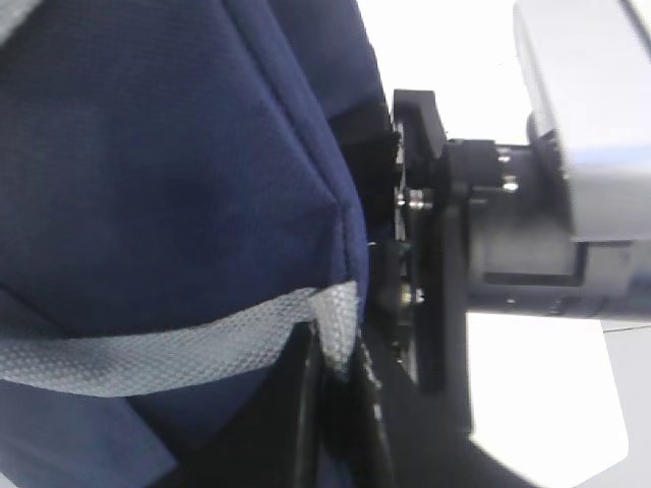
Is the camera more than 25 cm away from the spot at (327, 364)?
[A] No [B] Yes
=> [A]
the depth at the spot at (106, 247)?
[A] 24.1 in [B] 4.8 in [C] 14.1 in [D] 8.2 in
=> [B]
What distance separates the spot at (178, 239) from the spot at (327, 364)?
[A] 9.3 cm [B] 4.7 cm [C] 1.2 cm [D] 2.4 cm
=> [B]
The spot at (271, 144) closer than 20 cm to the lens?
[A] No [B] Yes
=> [B]
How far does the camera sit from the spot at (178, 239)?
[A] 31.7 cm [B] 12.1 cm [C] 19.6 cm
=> [B]
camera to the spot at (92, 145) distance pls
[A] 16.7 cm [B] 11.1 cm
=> [B]
